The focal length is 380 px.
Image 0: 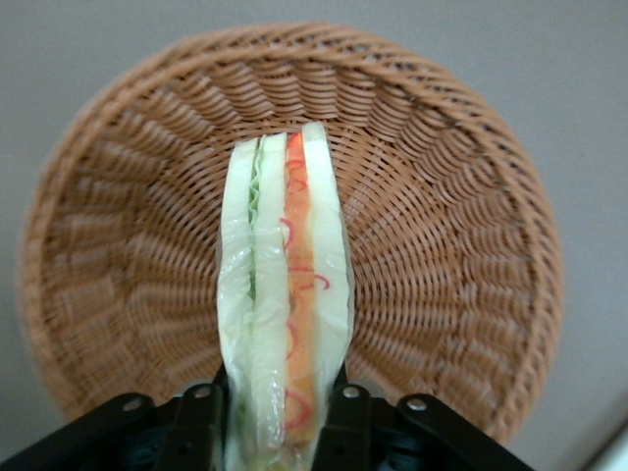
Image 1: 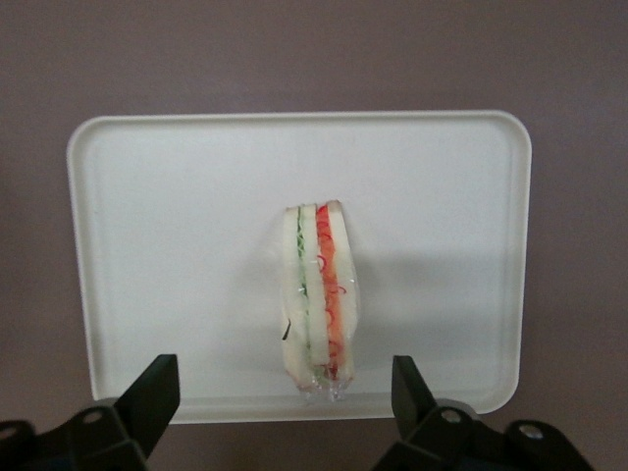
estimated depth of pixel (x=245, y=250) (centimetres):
32.3
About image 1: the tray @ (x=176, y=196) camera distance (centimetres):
31.6
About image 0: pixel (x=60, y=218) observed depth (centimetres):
20.2
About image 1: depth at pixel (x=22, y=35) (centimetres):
29.9
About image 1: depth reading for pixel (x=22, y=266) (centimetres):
32.2
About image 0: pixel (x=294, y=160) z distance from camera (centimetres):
16.0
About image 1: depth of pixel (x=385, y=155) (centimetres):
31.5
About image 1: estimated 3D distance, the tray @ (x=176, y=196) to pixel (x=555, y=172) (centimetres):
32.0
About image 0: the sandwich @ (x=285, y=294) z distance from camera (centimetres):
13.8
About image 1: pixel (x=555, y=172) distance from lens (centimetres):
32.1
